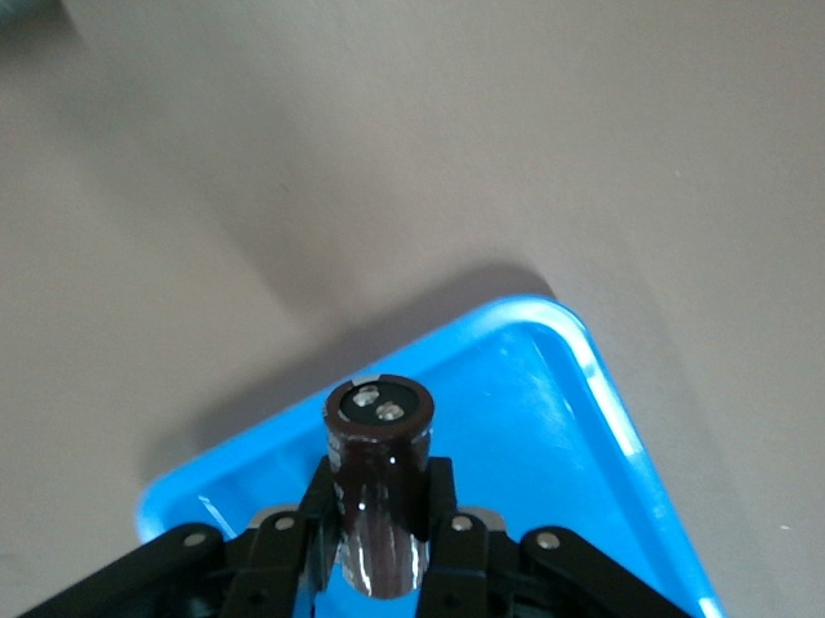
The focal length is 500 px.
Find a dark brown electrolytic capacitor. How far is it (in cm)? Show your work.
Pixel: (377, 417)
Opposite edges: (335, 486), (426, 486)
Size in pixels = 426 - 335 = 91 px
True size ≈ 2.5 cm
Distance from the camera = focal length · true size / size in pixels = 500 · 2.5 / 91 = 13.7 cm
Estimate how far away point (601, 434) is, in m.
0.26
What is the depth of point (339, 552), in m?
0.15
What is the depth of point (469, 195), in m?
0.25
